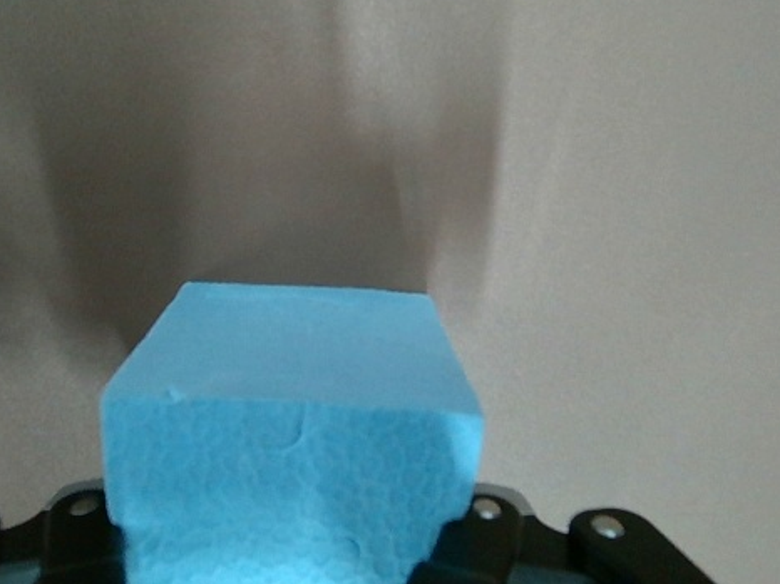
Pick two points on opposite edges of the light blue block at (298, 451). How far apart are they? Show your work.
Physical size ≈ 5.8 cm
Endpoints: (104, 451), (479, 451)
Apparent size = 479 − 104 = 375 px
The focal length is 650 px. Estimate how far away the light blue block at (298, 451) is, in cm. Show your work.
Depth = focal length × physical size ÷ apparent size = 650 × 5.8 ÷ 375 = 10.1 cm
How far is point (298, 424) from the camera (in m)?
0.10
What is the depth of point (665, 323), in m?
0.17
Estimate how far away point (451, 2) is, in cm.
13.0
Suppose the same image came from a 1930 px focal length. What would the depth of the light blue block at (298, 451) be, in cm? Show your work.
Depth = focal length × physical size ÷ apparent size = 1930 × 5.8 ÷ 375 = 29.9 cm
